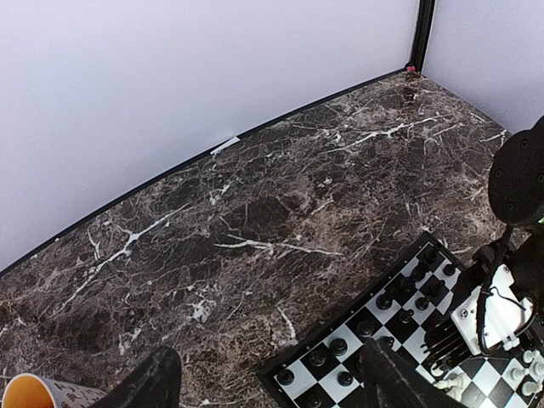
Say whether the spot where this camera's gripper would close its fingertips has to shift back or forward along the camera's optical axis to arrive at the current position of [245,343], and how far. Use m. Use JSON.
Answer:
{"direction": "forward", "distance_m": 0.216}

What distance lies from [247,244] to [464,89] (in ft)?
2.27

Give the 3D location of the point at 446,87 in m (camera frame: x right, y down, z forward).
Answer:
(0.503, -0.324, 0.655)

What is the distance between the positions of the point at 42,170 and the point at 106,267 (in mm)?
188

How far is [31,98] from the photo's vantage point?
0.966 ft

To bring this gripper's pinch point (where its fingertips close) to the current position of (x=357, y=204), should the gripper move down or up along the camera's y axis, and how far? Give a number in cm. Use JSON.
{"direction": "up", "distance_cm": 5.5}

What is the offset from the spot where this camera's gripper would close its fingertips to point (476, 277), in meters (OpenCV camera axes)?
(0.177, 0.007, 0.105)

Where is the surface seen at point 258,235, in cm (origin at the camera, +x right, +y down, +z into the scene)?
(-0.8, 4.2, 39.5)

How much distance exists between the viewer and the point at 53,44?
0.887ft

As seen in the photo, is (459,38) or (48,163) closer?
(48,163)

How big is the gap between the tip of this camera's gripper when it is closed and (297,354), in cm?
21.6

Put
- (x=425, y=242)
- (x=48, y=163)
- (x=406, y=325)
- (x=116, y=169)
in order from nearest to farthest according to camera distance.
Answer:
(x=406, y=325)
(x=425, y=242)
(x=48, y=163)
(x=116, y=169)

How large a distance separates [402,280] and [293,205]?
18.5 cm

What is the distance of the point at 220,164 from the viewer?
48.7 centimetres

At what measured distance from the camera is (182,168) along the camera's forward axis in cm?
50.3

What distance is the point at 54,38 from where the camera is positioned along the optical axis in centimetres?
26.7

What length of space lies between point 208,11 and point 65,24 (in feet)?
0.68

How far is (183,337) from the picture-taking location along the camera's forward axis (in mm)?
317

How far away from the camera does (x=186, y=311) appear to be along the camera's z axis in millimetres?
338

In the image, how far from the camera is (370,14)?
51.2 cm

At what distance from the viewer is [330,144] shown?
19.26 inches

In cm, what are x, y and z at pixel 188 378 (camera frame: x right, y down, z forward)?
(-8.8, 19.8, 28.6)

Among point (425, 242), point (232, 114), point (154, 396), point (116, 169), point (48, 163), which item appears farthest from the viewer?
point (232, 114)

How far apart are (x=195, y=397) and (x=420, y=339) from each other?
0.26 meters

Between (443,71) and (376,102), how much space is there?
0.31 metres

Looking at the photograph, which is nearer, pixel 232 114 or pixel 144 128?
pixel 144 128

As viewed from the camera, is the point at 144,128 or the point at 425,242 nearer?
the point at 425,242
